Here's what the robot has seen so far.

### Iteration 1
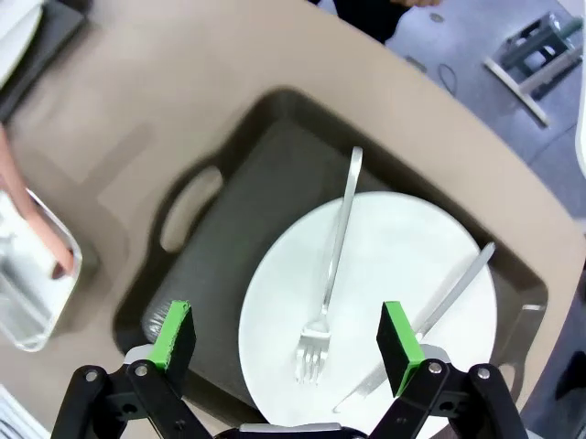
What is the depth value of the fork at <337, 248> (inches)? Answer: Approx. 11.8 inches
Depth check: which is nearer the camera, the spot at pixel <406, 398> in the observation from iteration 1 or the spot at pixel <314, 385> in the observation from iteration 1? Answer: The spot at pixel <406, 398> in the observation from iteration 1

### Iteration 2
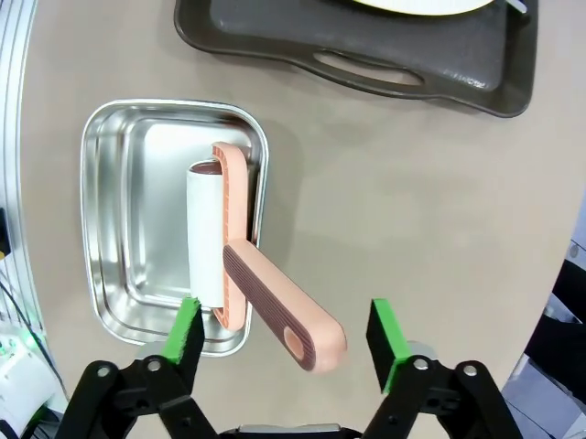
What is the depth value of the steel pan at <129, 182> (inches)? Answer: Approx. 9.8 inches
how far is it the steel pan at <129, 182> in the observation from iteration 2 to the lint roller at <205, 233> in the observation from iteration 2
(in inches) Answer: Approx. 3.6 inches

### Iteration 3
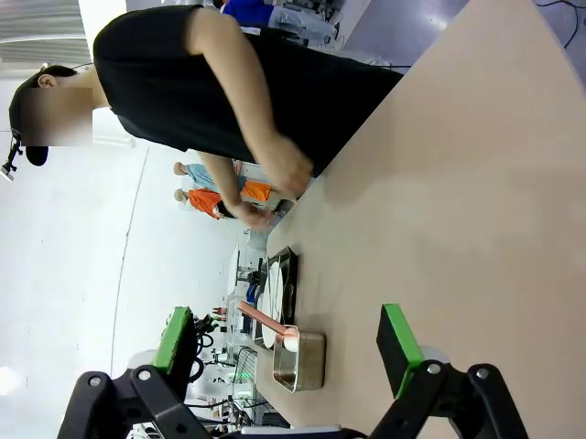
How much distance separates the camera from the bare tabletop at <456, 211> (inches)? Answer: Approx. 12.3 inches
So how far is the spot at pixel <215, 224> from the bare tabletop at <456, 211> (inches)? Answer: Approx. 199.2 inches

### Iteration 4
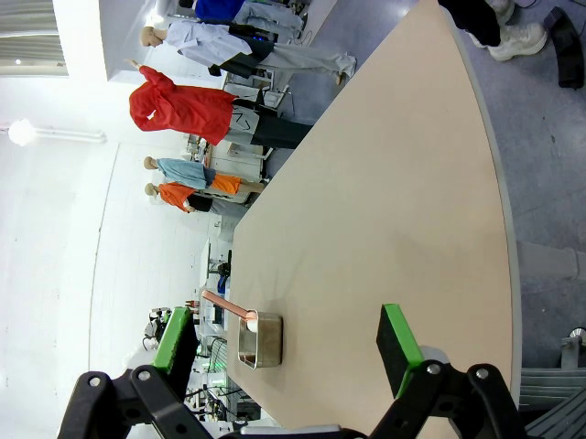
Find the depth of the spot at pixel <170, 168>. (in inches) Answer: Approx. 154.2 inches
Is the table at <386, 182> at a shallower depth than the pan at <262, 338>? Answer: Yep
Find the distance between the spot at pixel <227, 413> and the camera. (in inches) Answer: Approx. 75.6 inches
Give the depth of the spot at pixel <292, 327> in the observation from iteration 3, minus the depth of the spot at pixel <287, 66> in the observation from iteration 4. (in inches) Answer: -69.6 inches
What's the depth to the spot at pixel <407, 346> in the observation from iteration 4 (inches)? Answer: Approx. 4.0 inches
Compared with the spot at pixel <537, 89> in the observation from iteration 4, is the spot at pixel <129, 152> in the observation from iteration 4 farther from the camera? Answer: Yep
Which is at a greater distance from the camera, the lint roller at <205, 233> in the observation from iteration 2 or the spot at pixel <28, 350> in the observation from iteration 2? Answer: The spot at pixel <28, 350> in the observation from iteration 2
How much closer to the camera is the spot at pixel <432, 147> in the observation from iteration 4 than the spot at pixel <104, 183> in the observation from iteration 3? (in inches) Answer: 169.1 inches
